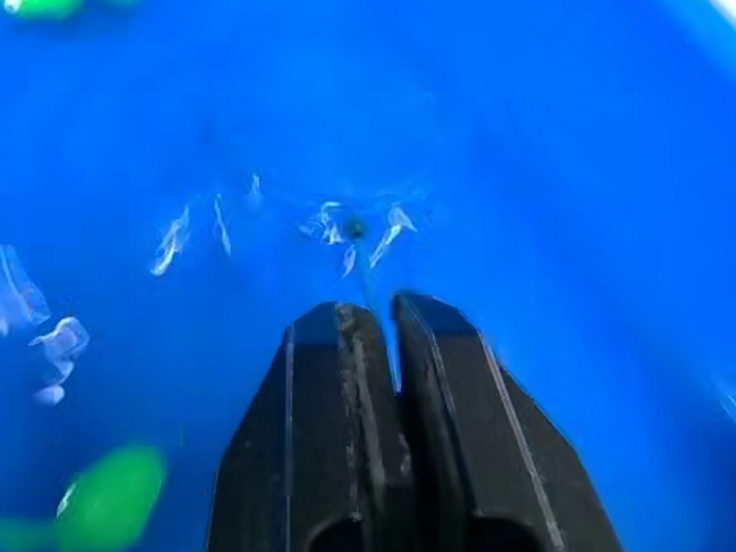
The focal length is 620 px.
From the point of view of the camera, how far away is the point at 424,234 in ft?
0.497

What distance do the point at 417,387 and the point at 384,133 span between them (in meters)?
0.102

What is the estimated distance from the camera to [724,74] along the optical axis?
11.9 cm

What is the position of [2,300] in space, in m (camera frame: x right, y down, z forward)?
(-0.081, 0.005, 0.132)

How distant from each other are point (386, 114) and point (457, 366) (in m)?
0.106

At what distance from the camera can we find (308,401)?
6.7cm

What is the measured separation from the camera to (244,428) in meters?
0.068

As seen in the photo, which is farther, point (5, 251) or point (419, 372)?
point (5, 251)

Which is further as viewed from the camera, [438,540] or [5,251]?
[5,251]

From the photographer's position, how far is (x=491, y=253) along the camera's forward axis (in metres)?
0.152

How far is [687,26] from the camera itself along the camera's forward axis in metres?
0.121

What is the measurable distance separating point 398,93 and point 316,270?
0.186 feet

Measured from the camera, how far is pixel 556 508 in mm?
60

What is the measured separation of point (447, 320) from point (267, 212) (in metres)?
0.079

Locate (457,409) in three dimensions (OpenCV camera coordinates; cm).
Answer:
(0.9, 1.4, 6.6)

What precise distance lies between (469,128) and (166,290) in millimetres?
87

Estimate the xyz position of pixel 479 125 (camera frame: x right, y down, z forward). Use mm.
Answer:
(29, -39, 163)

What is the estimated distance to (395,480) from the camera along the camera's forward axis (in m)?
0.063

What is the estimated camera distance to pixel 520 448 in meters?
0.064

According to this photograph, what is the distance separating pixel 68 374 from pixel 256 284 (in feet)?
0.146
